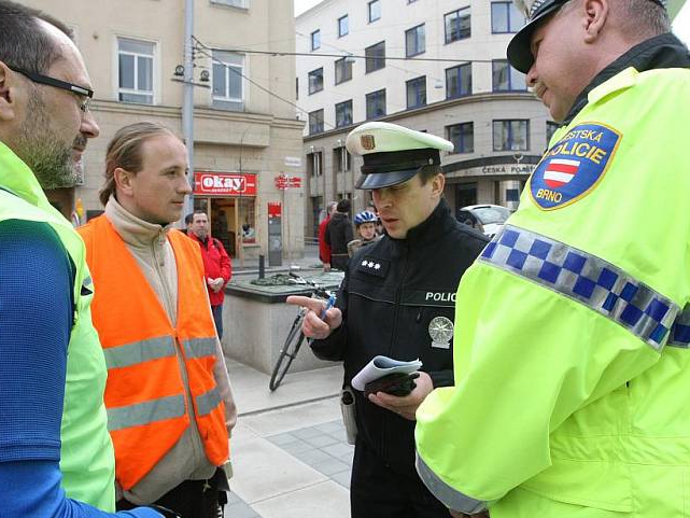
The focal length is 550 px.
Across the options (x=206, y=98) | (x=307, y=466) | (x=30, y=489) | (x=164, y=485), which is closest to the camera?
(x=30, y=489)

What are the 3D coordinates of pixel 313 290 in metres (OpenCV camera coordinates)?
(-0.37, 0.37, 6.56)

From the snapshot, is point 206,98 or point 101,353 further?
point 206,98

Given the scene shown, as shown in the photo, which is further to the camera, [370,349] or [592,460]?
[370,349]

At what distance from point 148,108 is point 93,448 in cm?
1792

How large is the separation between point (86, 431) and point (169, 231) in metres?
1.45

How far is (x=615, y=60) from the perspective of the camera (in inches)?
46.8

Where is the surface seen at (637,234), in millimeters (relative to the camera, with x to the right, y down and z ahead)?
(485, -42, 931)

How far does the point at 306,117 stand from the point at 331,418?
40.1 metres

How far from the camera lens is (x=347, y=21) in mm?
37634

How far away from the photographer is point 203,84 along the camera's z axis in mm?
15253

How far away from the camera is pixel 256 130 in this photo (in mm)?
19720

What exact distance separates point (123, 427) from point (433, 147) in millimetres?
1673

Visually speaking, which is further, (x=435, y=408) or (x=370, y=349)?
(x=370, y=349)

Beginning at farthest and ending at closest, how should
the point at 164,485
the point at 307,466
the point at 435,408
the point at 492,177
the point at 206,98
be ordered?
the point at 492,177 → the point at 206,98 → the point at 307,466 → the point at 164,485 → the point at 435,408

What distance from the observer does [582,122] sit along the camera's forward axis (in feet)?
3.45

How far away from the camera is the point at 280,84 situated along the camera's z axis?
20.3 metres

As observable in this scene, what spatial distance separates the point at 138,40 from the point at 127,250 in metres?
17.8

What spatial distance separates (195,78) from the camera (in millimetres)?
18312

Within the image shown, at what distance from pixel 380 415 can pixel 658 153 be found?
150 cm

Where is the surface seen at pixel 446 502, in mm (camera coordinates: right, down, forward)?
(207, 499, 1165)

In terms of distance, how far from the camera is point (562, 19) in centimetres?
128

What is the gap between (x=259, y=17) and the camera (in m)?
19.6
